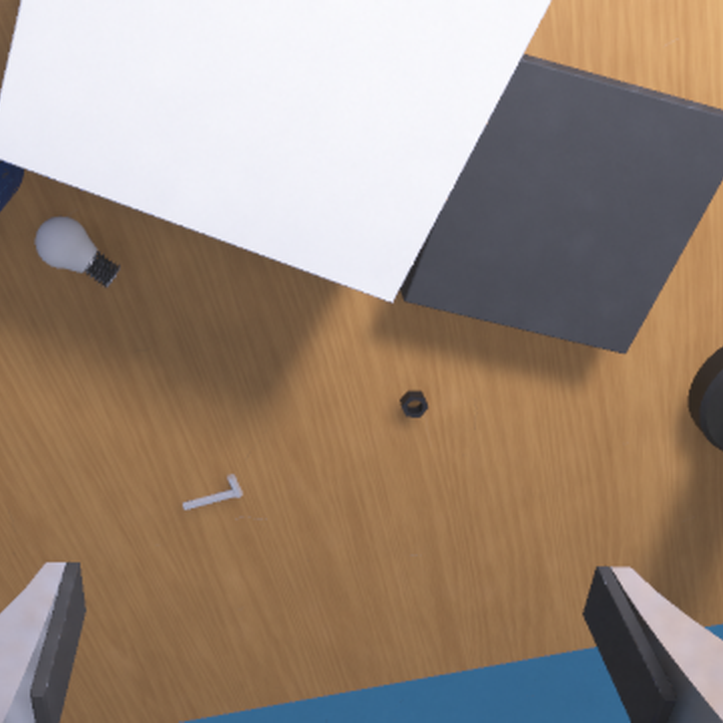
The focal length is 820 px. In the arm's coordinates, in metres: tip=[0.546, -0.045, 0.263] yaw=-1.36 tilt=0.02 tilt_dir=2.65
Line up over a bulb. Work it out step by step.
Bulb: pixel (73, 250)
Going straight down, the gripper lands at: (293, 148)
Offset right in the picture: about -0.122 m
Offset up in the picture: about -0.080 m
Picture right, in the arm's axes = (cos(yaw), sin(yaw)) = (cos(-1.36), sin(-1.36)) = (0.209, -0.978)
Picture up, in the arm's axes = (-sin(yaw), cos(yaw)) = (0.978, 0.209)
Move = offset right * picture right + offset up * picture up = -0.122 * (0.209, -0.978) + (-0.080) * (0.978, 0.209) = (-0.104, 0.103) m
Goal = tip + move = (0.546, -0.045) + (-0.104, 0.103) = (0.442, 0.058) m
Distance to move = sqrt((-0.104)^2 + 0.103^2) = 0.146 m
Lined up already (within 0.02 m)? 0.146 >= 0.02, so no
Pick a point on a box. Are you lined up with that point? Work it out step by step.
Box: pixel (266, 115)
Going straight down, the gripper lands at: (293, 148)
Offset right in the picture: about -0.012 m
Offset up in the picture: about 0.015 m
Picture right, in the arm's axes = (cos(yaw), sin(yaw)) = (cos(-1.36), sin(-1.36)) = (0.209, -0.978)
Picture up, in the arm's axes = (-sin(yaw), cos(yaw)) = (0.978, 0.209)
Move = offset right * picture right + offset up * picture up = -0.012 * (0.209, -0.978) + 0.015 * (0.978, 0.209) = (0.012, 0.015) m
Goal = tip + move = (0.546, -0.045) + (0.012, 0.015) = (0.558, -0.030) m
Distance to move = sqrt(0.012^2 + 0.015^2) = 0.019 m
Lined up (within 0.02 m)? 0.019 < 0.02, so yes
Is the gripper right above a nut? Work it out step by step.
Nut: pixel (414, 398)
Going straight down, the gripper lands at: (293, 148)
Offset right in the picture: about 0.089 m
Offset up in the picture: about -0.190 m
Picture right, in the arm's axes = (cos(yaw), sin(yaw)) = (cos(-1.36), sin(-1.36)) = (0.209, -0.978)
Picture up, in the arm's axes = (-sin(yaw), cos(yaw)) = (0.978, 0.209)
Move = offset right * picture right + offset up * picture up = 0.089 * (0.209, -0.978) + (-0.190) * (0.978, 0.209) = (-0.167, -0.127) m
Goal = tip + move = (0.546, -0.045) + (-0.167, -0.127) = (0.379, -0.172) m
Distance to move = sqrt((-0.167)^2 + (-0.127)^2) = 0.210 m
Lined up (within 0.02 m)? 0.210 >= 0.02, so no
